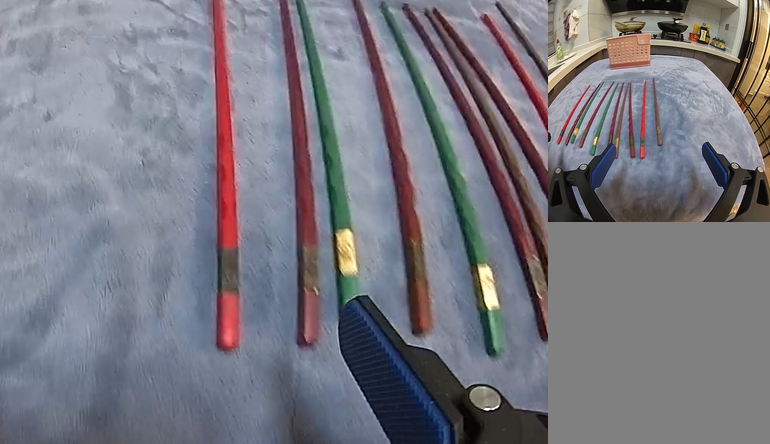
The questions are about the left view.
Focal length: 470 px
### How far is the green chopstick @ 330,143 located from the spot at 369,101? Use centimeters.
Straight line: 4.4 centimeters.

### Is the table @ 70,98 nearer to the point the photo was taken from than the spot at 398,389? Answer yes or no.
No

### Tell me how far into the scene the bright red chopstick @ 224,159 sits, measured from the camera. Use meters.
0.208 meters, roughly.

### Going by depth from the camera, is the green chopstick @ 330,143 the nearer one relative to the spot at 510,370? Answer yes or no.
No

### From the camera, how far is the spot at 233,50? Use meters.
0.251 meters, roughly.

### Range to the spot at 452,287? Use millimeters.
That's 194 millimeters.

